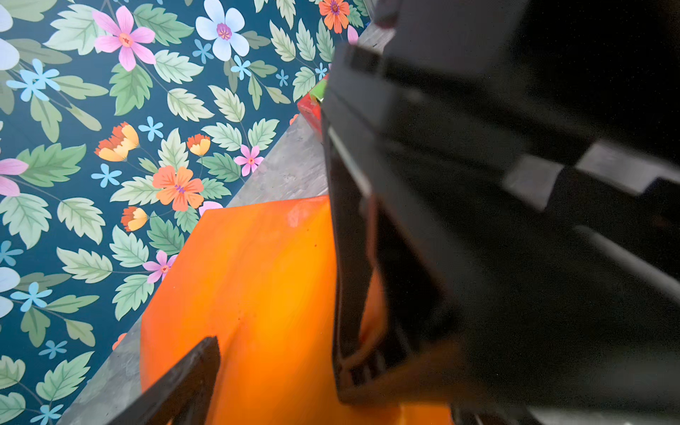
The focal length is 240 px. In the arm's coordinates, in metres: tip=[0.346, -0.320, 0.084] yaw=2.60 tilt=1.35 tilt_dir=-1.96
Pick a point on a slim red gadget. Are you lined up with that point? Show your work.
Slim red gadget: pixel (311, 106)
Where the gripper would land, going straight down: (324, 353)
Error right in the image ≈ -0.007 m
Error up in the image ≈ 0.243 m
Image right, in the arm's axes = (cos(yaw), sin(yaw)) = (cos(2.60), sin(2.60)) = (-0.857, 0.516)
Image up, in the arm's axes = (-sin(yaw), cos(yaw)) = (-0.516, -0.857)
Move = error right · image right + error up · image up = -0.007 · (-0.857, 0.516) + 0.243 · (-0.516, -0.857) = (-0.119, -0.212) m
New position = tip + move = (0.346, -0.320) + (-0.119, -0.212) = (0.227, -0.532) m
Length of the move = √((-0.119)² + (-0.212)²) = 0.243 m
Lined up (within 0.02 m)? 0.243 ≥ 0.02, so no
